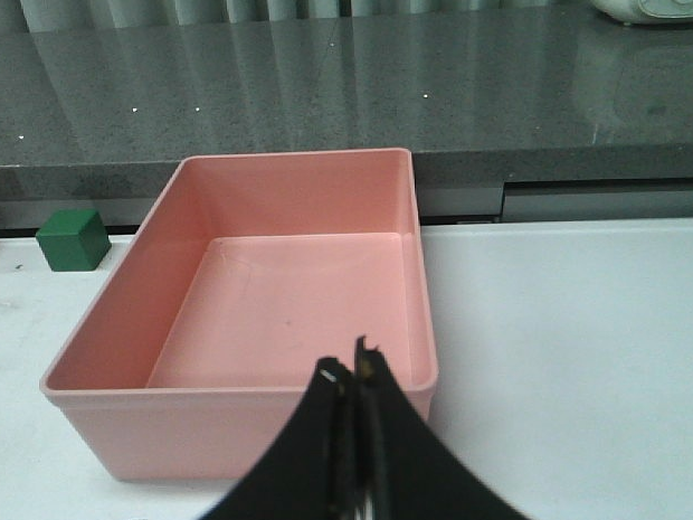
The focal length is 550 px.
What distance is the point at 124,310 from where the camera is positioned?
43.1 cm

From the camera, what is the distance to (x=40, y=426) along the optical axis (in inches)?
17.33

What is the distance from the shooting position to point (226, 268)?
583 millimetres

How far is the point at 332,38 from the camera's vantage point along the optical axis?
97.6 cm

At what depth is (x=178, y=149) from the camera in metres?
0.62

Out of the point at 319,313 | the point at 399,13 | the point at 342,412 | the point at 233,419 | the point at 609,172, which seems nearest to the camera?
the point at 342,412

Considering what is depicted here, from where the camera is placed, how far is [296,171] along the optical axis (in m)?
0.58

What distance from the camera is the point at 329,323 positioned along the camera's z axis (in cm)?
50.7

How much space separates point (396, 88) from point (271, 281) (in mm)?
347

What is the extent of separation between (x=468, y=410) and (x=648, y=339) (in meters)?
0.18

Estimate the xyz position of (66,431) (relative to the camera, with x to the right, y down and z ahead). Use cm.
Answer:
(-21.8, 13.3, 43.4)

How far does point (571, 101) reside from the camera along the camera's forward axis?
2.194 ft

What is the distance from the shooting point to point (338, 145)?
60.6 cm

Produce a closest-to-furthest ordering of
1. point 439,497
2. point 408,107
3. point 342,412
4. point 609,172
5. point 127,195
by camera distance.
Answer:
point 439,497
point 342,412
point 609,172
point 127,195
point 408,107

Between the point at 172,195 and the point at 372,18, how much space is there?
71.0 cm

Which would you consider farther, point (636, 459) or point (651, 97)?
point (651, 97)

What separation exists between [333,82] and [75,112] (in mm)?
354

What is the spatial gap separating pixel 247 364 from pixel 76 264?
0.843ft

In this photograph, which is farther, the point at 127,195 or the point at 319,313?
the point at 127,195

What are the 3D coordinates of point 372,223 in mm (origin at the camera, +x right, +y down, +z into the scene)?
(29, -41, 612)

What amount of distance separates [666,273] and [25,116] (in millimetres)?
791

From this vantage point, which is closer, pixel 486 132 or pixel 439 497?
pixel 439 497

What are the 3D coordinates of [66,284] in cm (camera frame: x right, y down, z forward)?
(-29.7, 2.6, 58.6)
